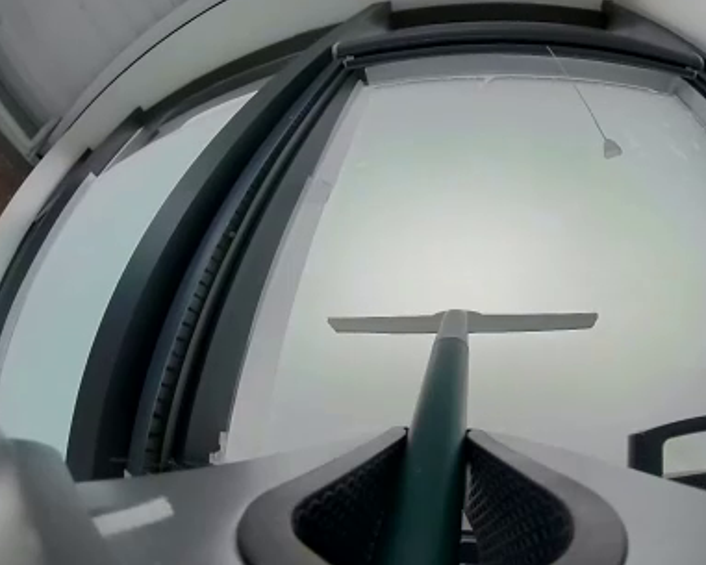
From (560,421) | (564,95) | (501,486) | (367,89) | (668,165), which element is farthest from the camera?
(367,89)

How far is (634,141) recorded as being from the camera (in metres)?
0.274

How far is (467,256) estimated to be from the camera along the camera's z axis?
0.276 m

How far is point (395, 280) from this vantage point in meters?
0.293

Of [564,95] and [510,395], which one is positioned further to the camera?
[564,95]

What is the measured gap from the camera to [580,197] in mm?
261

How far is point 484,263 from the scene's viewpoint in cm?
26.5

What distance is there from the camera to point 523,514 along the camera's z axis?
4.9 centimetres

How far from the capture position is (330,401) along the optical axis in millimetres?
252

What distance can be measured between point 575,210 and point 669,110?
451 millimetres

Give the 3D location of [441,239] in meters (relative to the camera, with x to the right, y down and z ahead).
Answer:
(0.097, -0.049, 0.300)

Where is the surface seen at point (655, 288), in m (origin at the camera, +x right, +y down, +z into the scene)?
(0.298, 0.001, 0.175)

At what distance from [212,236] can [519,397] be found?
34.0cm

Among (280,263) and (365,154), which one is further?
(365,154)

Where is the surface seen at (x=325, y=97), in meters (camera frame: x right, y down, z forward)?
(-0.065, -0.329, 0.471)

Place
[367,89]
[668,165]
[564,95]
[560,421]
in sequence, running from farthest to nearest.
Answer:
[367,89], [564,95], [668,165], [560,421]

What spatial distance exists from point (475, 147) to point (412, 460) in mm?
419

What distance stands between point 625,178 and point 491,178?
0.193 metres

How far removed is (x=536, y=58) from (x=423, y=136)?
1.062 feet

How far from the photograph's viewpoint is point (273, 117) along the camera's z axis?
16.12 inches

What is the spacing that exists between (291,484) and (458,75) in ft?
2.292

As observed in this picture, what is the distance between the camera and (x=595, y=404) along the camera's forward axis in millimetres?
158
